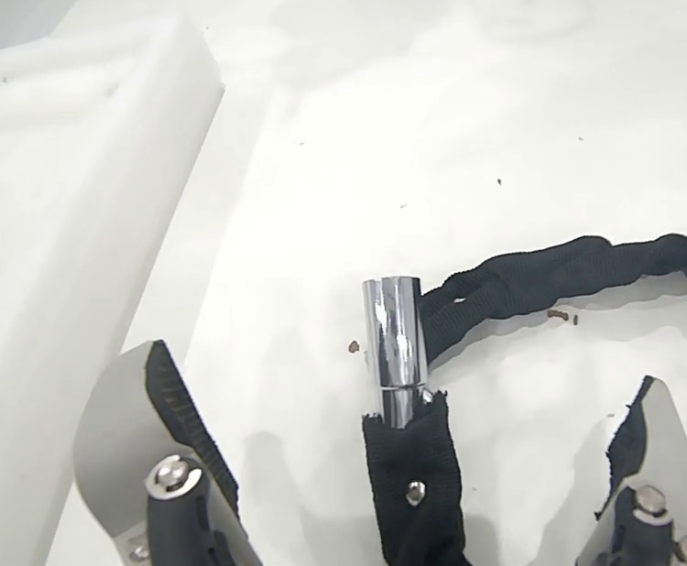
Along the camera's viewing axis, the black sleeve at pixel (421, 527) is 114 mm out.
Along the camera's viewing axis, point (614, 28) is 257 mm out.
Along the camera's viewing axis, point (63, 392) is 179 mm out.
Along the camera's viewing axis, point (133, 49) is 285 mm out.
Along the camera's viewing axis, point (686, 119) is 202 mm out.
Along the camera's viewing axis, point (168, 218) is 248 mm out.
